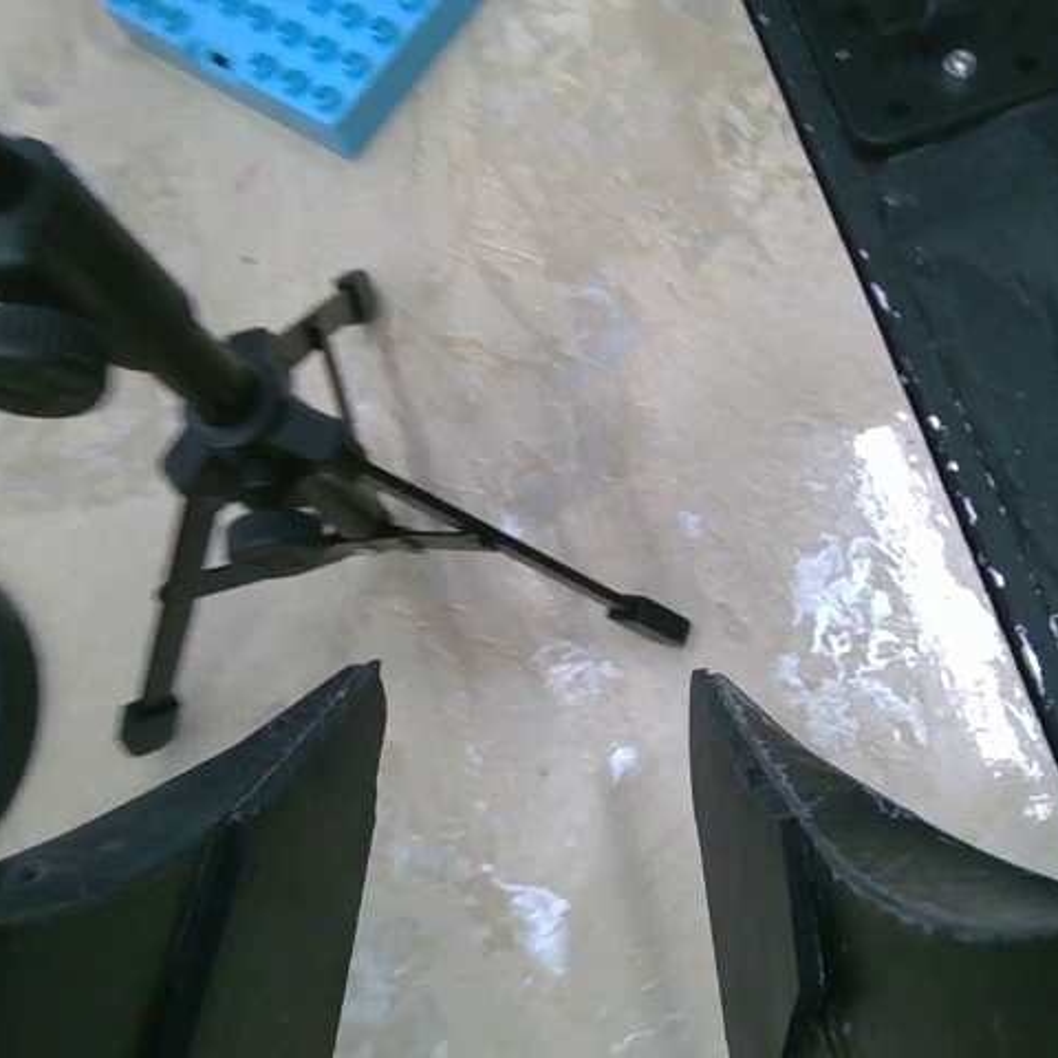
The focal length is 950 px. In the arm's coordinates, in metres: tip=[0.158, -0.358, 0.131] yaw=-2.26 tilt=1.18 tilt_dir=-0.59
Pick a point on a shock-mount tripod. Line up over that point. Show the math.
Shock-mount tripod: pixel (93, 314)
Where the gripper would land: (653, 763)
Error right in the picture: about -0.061 m
Error up in the picture: about 0.053 m
Picture right, in the arm's axes = (cos(yaw), sin(yaw)) = (cos(-2.26), sin(-2.26)) = (-0.636, -0.772)
Picture up, in the arm's axes = (-sin(yaw), cos(yaw)) = (0.772, -0.636)
Move = error right * picture right + error up * picture up = -0.061 * (-0.636, -0.772) + 0.053 * (0.772, -0.636) = (0.080, 0.013) m
Goal = tip + move = (0.158, -0.358) + (0.080, 0.013) = (0.238, -0.345) m
Distance to move = sqrt(0.080^2 + 0.013^2) = 0.081 m
Lined up before the move (within 0.02 m)? 0.081 >= 0.02, so no
